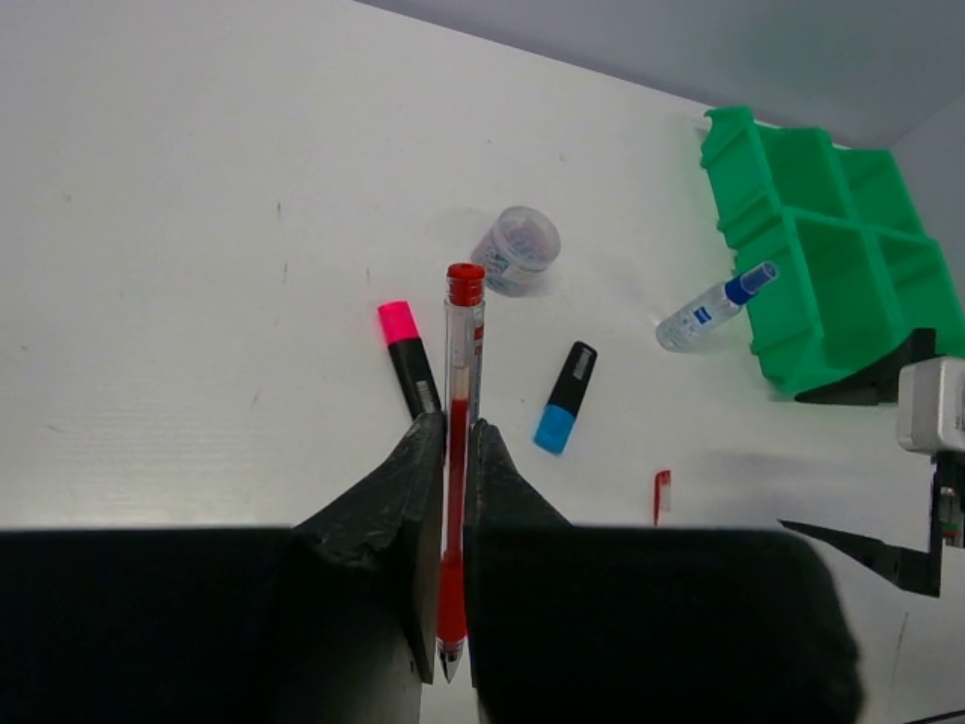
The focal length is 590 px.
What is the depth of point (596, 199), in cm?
60.7
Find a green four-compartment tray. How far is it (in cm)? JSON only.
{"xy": [863, 248], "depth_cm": 61.5}
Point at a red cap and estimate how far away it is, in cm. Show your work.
Position in the image: (397, 320)
Edge pixels: (392, 301), (402, 339)
Size in pixels = sqrt((402 - 392)^2 + (339 - 301)^2) = 39 px
Real size: about 3.1 cm
Distance from the camera = focal length * real size / size in pixels = 590 * 3.1 / 39 = 46.9 cm
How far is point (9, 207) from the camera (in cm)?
39.3
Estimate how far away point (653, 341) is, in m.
0.564
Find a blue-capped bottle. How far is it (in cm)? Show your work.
Position in the image: (721, 302)
Edge pixels: (662, 344), (775, 266)
Size in pixels = sqrt((775 - 662)^2 + (344 - 266)^2) = 137 px
Real size: about 12.6 cm
Distance from the camera = focal length * real size / size in pixels = 590 * 12.6 / 137 = 54.3 cm
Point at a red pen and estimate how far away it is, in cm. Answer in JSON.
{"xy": [463, 300], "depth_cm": 12.6}
